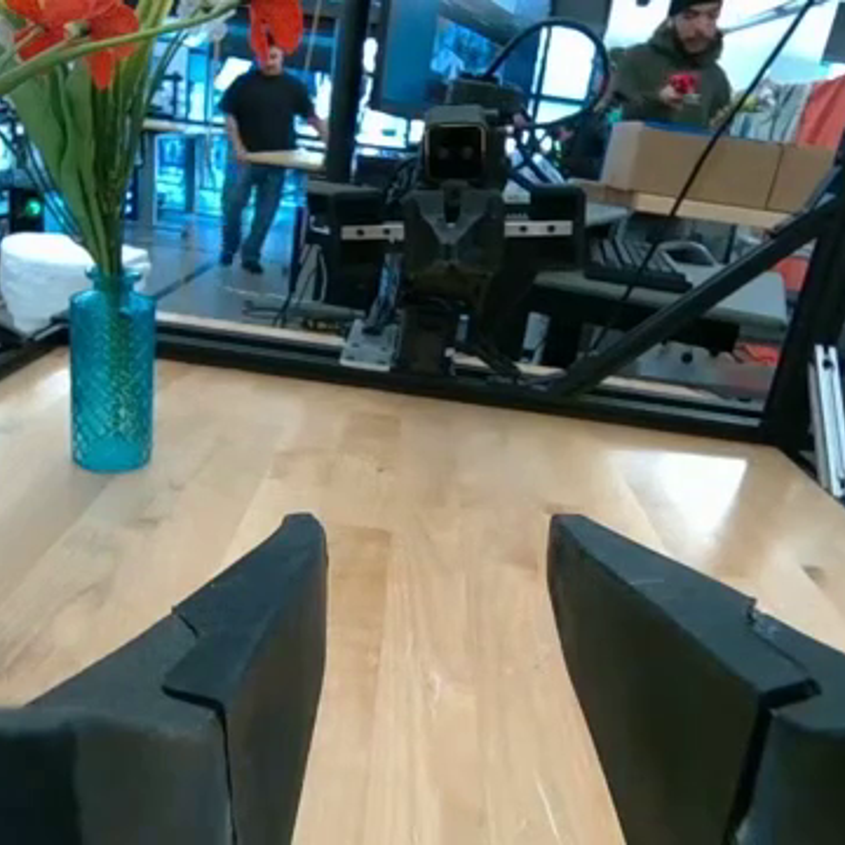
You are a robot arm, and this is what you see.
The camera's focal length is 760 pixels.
whats the distance to the blue vase from the gripper fingers
about 433 millimeters
